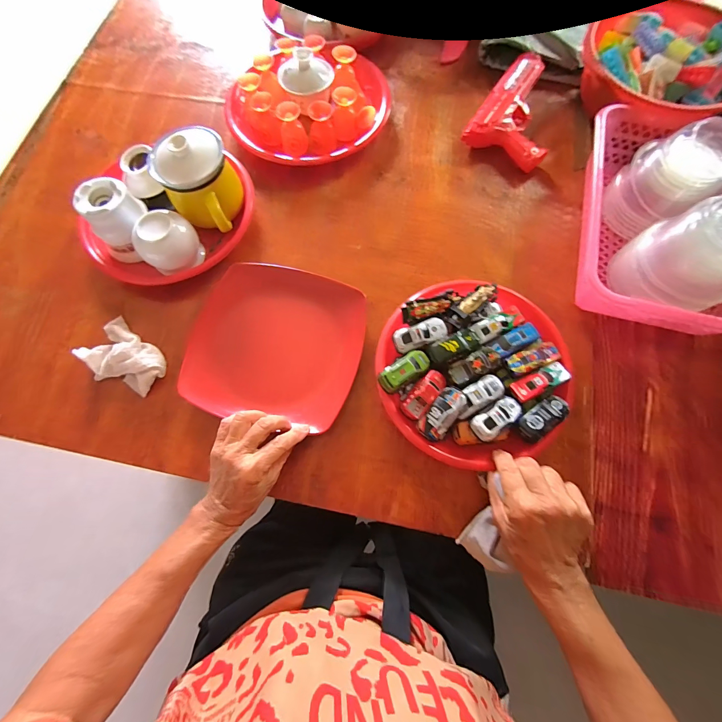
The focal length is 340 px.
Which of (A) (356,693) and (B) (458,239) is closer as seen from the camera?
(A) (356,693)

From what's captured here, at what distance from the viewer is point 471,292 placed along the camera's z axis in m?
0.425

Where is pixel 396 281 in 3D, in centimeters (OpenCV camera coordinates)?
(4.9, -11.0, 46.2)

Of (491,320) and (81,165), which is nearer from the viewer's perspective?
(491,320)

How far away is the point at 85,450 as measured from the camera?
40.7 cm

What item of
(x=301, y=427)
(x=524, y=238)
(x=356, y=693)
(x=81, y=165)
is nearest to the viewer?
(x=356, y=693)

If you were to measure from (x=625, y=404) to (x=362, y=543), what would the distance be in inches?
14.96

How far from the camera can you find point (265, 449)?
1.111 ft

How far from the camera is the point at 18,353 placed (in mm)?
441

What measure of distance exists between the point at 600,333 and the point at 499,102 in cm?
38.7

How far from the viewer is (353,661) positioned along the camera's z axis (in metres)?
0.256

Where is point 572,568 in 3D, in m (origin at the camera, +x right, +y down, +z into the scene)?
(0.193, 0.189, 0.305)

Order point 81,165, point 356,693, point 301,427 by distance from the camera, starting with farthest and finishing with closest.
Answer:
1. point 81,165
2. point 301,427
3. point 356,693

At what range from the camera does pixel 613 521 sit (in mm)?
371

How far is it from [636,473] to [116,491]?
114.7 cm

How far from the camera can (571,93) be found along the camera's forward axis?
1.819ft

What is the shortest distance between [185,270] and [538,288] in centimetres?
47.8

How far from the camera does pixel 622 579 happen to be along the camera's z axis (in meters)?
0.355

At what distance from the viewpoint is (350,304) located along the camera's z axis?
0.438 m

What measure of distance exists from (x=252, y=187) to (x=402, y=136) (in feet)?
0.846

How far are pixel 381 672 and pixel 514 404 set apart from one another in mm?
275

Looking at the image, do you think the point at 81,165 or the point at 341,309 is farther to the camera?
the point at 81,165

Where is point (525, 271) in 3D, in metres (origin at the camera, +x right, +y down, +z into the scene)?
(0.226, -0.123, 0.461)
